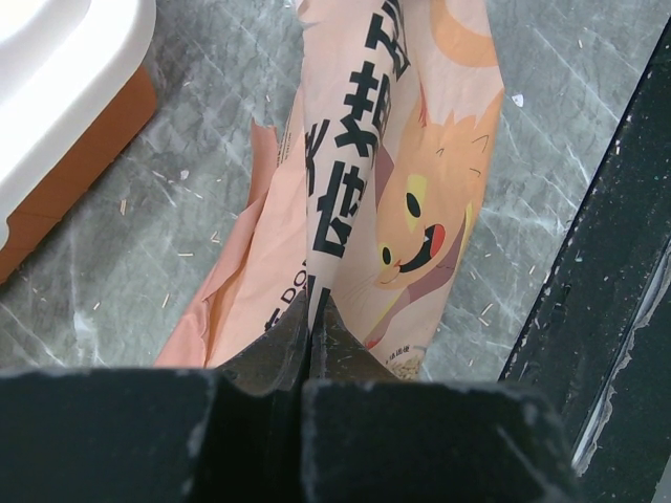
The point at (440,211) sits 188 millimeters from the camera.
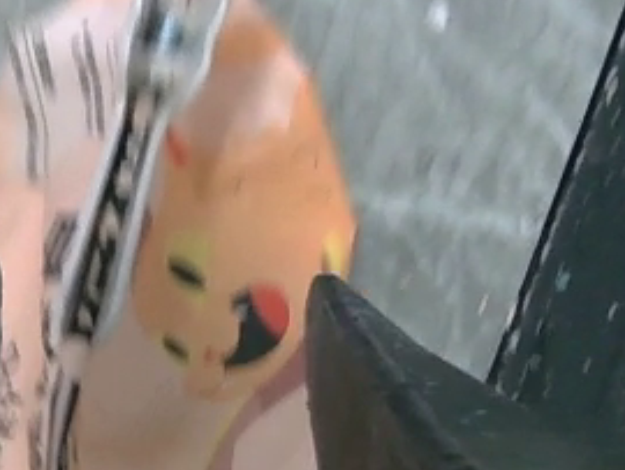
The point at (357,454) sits 109 millimeters from the camera.
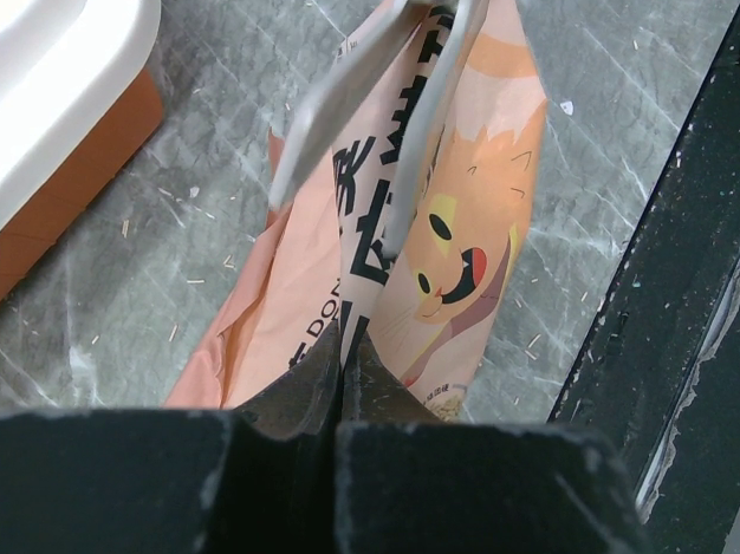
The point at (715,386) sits 274 millimeters from the camera.
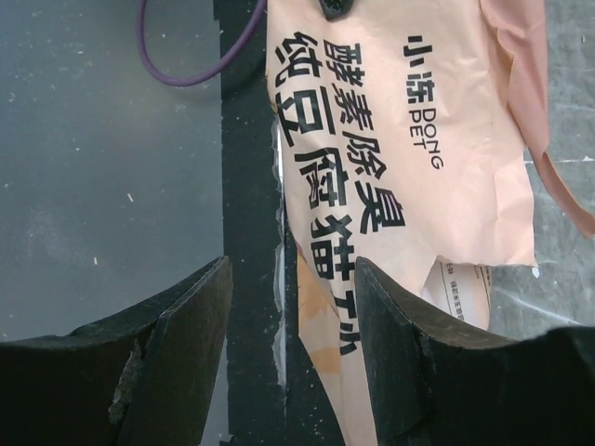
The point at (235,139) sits 321 millimeters from the camera.
